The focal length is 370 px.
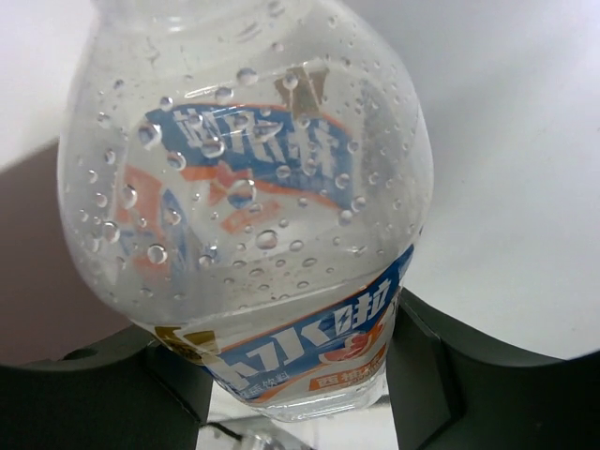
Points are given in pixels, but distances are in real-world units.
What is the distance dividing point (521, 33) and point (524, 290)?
153 millimetres

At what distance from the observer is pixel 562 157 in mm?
169

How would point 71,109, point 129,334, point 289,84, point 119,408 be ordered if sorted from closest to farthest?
point 119,408 < point 129,334 < point 289,84 < point 71,109

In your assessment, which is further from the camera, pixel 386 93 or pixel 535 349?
pixel 535 349

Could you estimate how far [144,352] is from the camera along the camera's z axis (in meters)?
0.074

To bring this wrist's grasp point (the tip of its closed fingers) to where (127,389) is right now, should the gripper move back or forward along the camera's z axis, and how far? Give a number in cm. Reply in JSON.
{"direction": "back", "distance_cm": 8.5}

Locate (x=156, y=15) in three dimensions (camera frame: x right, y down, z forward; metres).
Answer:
(-0.071, -0.101, 0.172)

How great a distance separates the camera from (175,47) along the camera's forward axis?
0.172 meters

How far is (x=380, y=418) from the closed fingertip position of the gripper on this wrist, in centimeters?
34.1

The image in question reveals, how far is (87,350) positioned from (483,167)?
0.181m

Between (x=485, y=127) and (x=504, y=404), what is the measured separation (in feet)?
0.488

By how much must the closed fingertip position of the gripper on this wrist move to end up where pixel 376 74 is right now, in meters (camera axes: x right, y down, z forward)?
(0.033, -0.090, 0.013)

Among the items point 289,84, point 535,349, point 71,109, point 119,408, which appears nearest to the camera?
point 119,408

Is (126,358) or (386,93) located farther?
(386,93)

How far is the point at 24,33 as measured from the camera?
21.4 cm

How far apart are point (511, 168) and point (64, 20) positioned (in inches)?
9.80

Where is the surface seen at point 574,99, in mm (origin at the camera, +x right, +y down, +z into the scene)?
(112, -54, 152)

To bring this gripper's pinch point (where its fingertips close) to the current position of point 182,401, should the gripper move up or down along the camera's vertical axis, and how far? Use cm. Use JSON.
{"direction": "down", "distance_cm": 2.2}

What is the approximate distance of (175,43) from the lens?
172 mm

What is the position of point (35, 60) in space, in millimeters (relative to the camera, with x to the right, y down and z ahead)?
(-167, -104, 224)

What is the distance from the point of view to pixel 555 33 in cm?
14.0

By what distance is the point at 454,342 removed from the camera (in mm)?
80

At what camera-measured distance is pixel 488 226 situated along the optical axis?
20.6 cm

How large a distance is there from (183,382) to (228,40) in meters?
0.142

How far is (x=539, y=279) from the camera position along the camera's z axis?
220mm

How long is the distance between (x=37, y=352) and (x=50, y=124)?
0.159 metres
